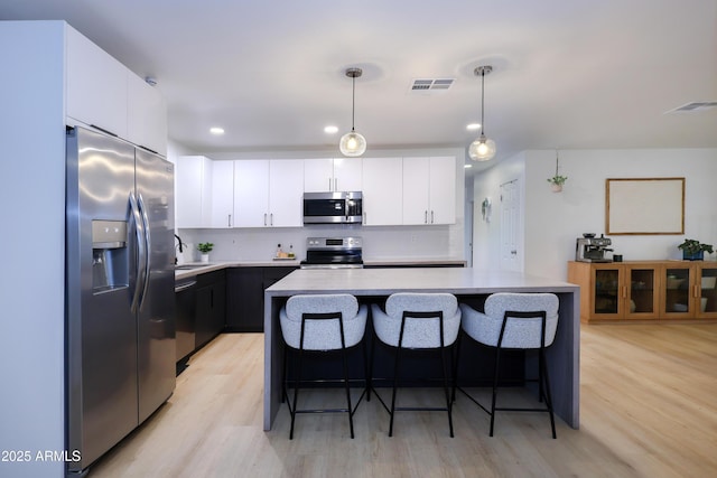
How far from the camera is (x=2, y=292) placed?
1669mm

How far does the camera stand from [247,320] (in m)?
4.38

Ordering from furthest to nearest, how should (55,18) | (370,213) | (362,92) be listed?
(370,213) > (362,92) > (55,18)

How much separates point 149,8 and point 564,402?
3.45m

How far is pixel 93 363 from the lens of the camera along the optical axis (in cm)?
175

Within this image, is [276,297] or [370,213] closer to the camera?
[276,297]

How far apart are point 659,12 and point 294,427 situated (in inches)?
129

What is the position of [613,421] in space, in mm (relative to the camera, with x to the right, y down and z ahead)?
(1683, 1206, 2301)

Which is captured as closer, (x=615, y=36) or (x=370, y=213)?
(x=615, y=36)

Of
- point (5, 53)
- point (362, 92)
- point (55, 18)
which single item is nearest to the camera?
point (5, 53)

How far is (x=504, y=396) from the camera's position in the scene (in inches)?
104

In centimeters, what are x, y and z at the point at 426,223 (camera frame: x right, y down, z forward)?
(90, -21, 462)

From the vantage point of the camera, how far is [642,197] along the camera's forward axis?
5129 millimetres

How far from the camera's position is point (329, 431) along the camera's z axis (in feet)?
7.20

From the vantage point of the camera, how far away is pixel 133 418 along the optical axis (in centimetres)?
207

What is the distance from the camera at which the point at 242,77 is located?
2.74 metres

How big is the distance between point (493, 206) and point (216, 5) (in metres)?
5.63

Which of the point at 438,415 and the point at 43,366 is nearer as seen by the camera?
the point at 43,366

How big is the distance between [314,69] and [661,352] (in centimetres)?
441

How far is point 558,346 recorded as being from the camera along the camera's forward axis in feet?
7.77

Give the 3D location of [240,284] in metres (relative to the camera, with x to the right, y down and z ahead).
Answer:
(-1.49, 0.58, 4.38)

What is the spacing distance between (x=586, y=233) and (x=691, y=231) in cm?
149

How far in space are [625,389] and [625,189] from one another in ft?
11.6
